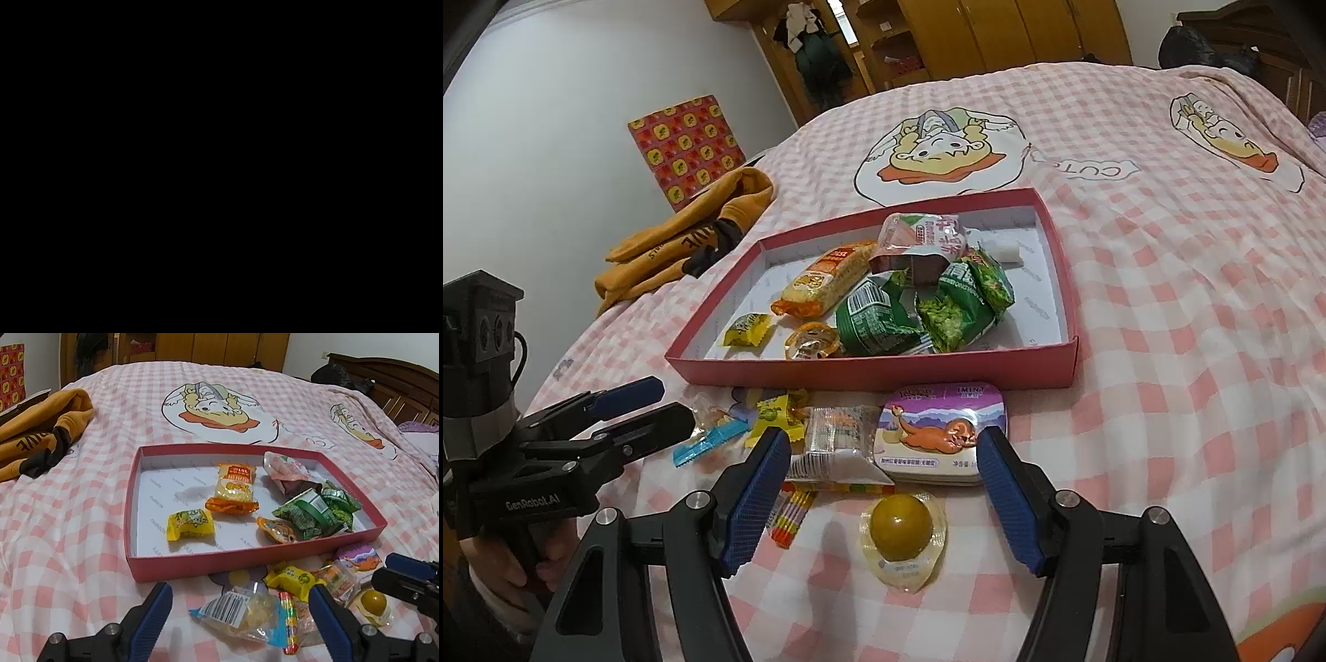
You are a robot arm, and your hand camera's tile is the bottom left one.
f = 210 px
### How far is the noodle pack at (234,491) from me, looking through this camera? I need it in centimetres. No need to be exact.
21 centimetres.

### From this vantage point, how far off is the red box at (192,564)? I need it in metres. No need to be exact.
0.15 metres.

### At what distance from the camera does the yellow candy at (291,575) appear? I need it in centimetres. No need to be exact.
16 centimetres.

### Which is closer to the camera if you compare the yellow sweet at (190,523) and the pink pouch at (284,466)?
The yellow sweet.

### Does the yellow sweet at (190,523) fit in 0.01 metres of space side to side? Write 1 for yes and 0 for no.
0

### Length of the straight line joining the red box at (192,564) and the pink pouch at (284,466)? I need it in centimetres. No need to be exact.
16 centimetres.

